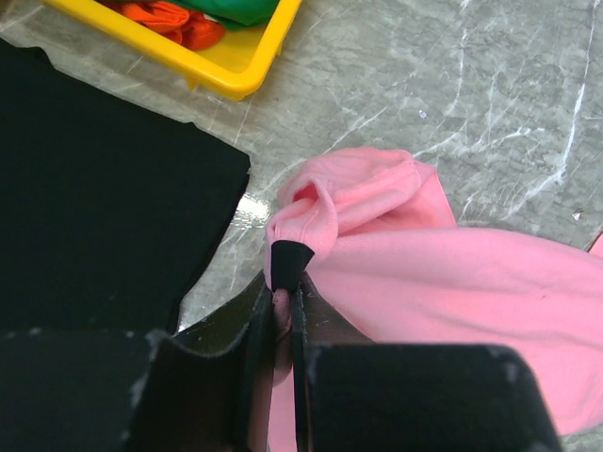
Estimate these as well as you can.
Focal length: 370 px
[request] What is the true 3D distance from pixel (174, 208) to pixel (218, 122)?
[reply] Approx. 80 millimeters.
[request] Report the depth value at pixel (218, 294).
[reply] Approx. 287 millimeters.
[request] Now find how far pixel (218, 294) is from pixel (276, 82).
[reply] Approx. 178 millimeters.
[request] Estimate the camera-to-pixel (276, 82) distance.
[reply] Approx. 303 millimeters.
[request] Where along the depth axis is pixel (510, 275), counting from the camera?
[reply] Approx. 275 millimeters.
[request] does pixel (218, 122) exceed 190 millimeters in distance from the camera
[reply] Yes.
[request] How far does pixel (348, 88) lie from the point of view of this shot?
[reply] Approx. 313 millimeters.
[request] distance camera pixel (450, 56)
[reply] Approx. 331 millimeters.
